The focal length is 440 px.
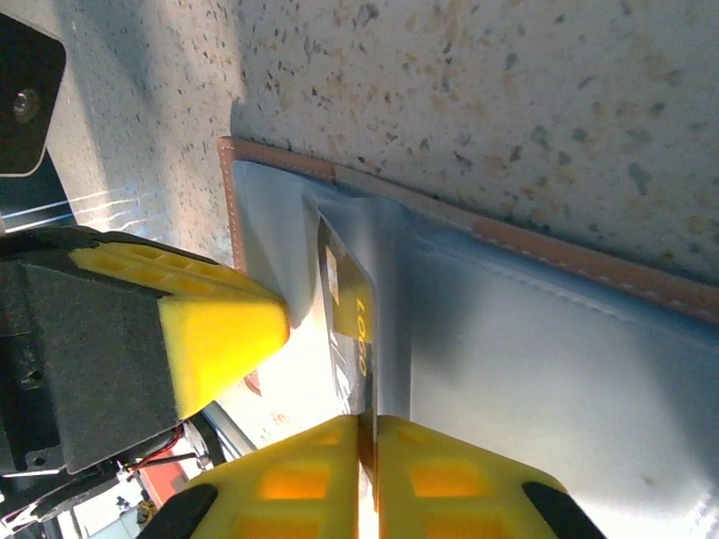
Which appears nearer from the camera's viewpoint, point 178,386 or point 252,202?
point 178,386

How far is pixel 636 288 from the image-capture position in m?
0.06

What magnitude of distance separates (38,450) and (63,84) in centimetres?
28.9

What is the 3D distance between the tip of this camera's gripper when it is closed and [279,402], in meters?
0.12

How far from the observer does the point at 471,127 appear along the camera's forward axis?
2.95 inches

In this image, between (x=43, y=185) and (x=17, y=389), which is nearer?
(x=17, y=389)

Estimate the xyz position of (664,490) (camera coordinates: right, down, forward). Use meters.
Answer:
(0.049, 0.035, 0.070)

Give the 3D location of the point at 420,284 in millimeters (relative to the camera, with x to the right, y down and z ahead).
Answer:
(13, 2, 97)

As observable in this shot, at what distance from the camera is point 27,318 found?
114 mm

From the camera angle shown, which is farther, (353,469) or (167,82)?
(167,82)

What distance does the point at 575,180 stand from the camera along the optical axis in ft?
0.21

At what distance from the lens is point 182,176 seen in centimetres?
19.1

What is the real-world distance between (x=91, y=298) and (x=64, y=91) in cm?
28.9

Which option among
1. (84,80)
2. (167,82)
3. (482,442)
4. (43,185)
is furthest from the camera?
(43,185)

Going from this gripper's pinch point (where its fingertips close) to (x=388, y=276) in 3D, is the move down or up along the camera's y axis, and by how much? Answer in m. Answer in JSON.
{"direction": "up", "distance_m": 0.034}

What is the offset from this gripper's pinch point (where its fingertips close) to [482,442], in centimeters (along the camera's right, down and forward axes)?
(2.6, 0.4, 0.6)

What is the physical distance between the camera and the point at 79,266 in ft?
0.38

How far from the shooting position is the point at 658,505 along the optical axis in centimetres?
7.2

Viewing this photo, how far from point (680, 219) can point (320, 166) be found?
0.256 ft

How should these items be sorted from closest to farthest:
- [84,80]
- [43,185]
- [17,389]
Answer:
[17,389] < [84,80] < [43,185]

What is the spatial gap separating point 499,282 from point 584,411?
0.03 m

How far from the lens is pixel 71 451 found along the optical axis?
0.385 ft

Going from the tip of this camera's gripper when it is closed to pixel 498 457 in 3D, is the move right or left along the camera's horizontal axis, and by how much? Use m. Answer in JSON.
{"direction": "right", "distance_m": 0.021}

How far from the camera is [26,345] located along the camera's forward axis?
0.12 meters

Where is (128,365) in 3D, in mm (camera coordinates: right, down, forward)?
(-61, 24, 114)

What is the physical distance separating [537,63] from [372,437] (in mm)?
67

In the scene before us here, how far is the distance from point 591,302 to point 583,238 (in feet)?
0.03
